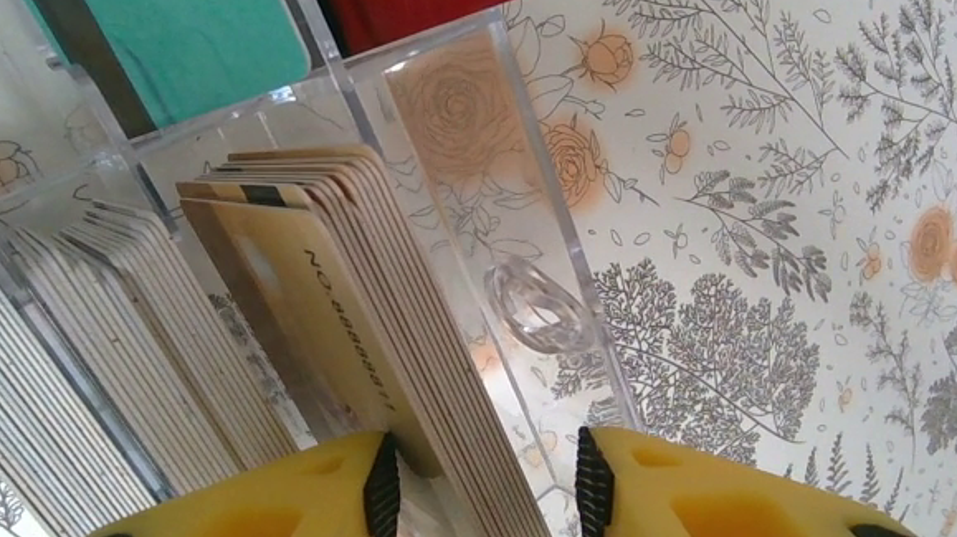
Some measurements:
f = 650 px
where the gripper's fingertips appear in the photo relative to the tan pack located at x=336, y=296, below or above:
below
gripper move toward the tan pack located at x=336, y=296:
2 centimeters to the left, 3 centimeters up, 0 centimeters forward
